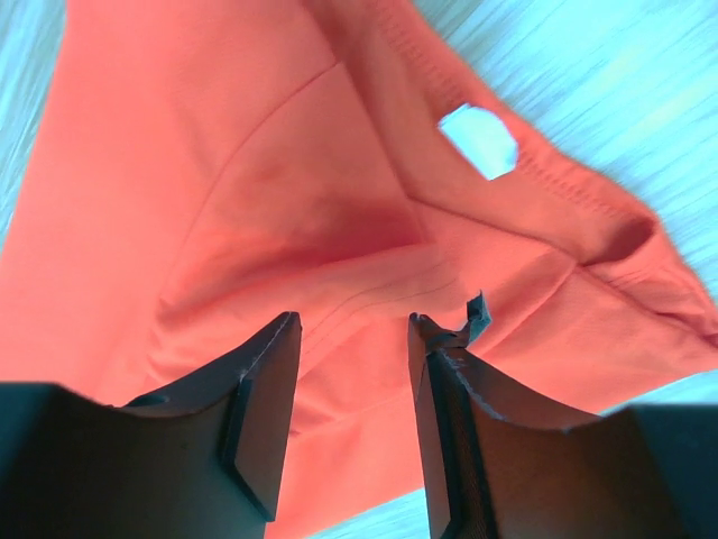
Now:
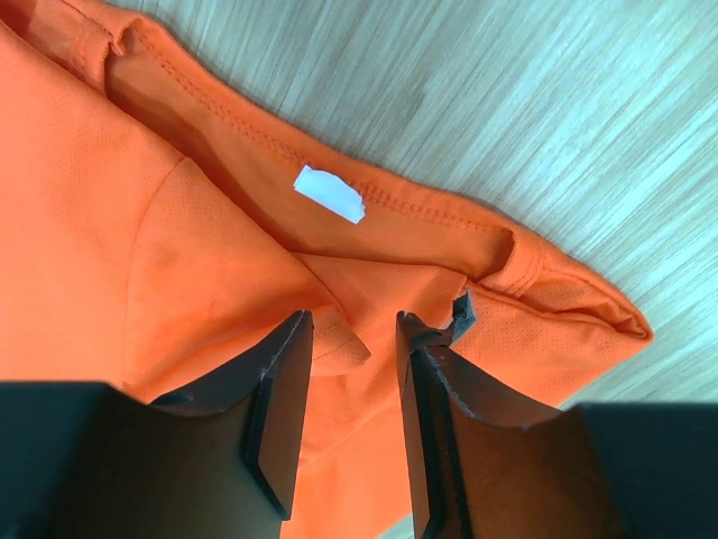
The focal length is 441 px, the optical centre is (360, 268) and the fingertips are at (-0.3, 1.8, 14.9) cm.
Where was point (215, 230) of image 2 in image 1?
[337, 151]
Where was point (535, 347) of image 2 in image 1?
[631, 343]
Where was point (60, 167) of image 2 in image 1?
[194, 36]
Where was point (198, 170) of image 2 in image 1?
[347, 79]
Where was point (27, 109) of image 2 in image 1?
out of view
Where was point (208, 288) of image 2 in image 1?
[298, 212]
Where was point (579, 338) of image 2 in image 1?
[673, 342]
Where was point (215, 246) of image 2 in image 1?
[328, 168]
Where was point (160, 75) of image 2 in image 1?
out of view
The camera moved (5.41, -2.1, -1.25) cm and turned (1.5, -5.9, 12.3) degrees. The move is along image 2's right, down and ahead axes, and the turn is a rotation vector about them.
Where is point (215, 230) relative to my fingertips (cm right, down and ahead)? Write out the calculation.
Same point in image 1: (337, 151)
Lens distortion: small
With the camera's turn undone = (337, 151) rotated by (-1.5, 5.9, -12.3) degrees = (359, 166)
Parallax in x = 359 - 215 = 144 px
Pixels from centre = 359 - 360 = -1 px
Depth = (focal length · move right - pixels from centre · move ahead) / parallax = (441 · 5.41 - (-1) · (-1.25)) / 144 = (2385.81 - 1.25) / 144 = 2384.56 / 144 = 16.6 cm
Right of the camera = (x - centre x) · depth / focal length = (215 - 360) · 16.6 / 441 = -5.5 cm
Down from the camera = (y - centre y) · depth / focal length = (230 - 268) · 16.6 / 441 = -1.4 cm
From the fingertips = (right, down, depth) - fingertips = (-5.5, -1.4, 16.6) - (-0.3, 1.8, 14.9) = (-5.2, -3.2, 1.7) cm
Between the fingers? no
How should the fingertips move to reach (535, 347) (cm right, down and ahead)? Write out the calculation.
Same point in image 1: (631, 343)
Lens distortion: small
With the camera's turn undone = (631, 343) rotated by (-1.5, 5.9, -12.3) degrees = (711, 292)
Parallax in x = 711 - 535 = 176 px
Pixels from centre = 711 - 360 = 351 px
Depth = (focal length · move right - pixels from centre · move ahead) / parallax = (441 · 5.41 - 351 · (-1.25)) / 176 = (2385.81 - (-438.75)) / 176 = 2824.56 / 176 = 16.0 cm
Right of the camera = (x - centre x) · depth / focal length = (535 - 360) · 16.0 / 441 = 6.3 cm
Down from the camera = (y - centre y) · depth / focal length = (347 - 268) · 16.0 / 441 = 2.9 cm
From the fingertips = (right, down, depth) - fingertips = (6.3, 2.9, 16.0) - (-0.3, 1.8, 14.9) = (6.6, 1.1, 1.1) cm
Between the fingers? no
